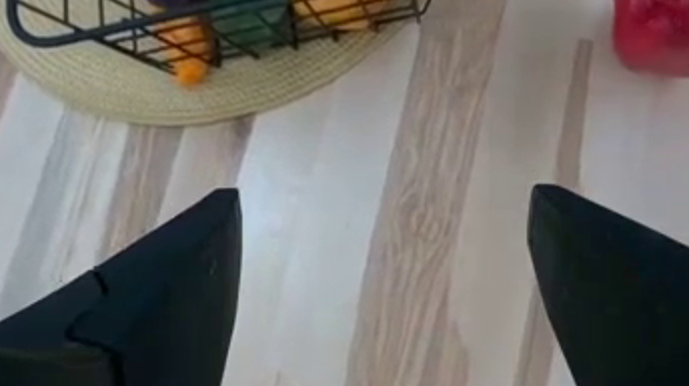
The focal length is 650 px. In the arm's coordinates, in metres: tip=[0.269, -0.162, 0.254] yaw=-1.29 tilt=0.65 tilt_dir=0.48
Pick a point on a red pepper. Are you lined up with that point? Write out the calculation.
Red pepper: at (675, 7)
Spot straight below the gripper: (418, 271)
Offset right in the picture: about 0.131 m
Offset up in the picture: about 0.120 m
Picture right, in the arm's axes = (cos(yaw), sin(yaw)) = (cos(-1.29), sin(-1.29)) = (0.277, -0.961)
Picture up, in the arm's axes = (-sin(yaw), cos(yaw)) = (0.961, 0.277)
Move = offset right * picture right + offset up * picture up = 0.131 * (0.277, -0.961) + 0.120 * (0.961, 0.277) = (0.152, -0.093) m
New position = tip + move = (0.269, -0.162) + (0.152, -0.093) = (0.421, -0.255) m
Distance to move = sqrt(0.152^2 + (-0.093)^2) = 0.178 m
Lined up (within 0.02 m)? 0.178 >= 0.02, so no
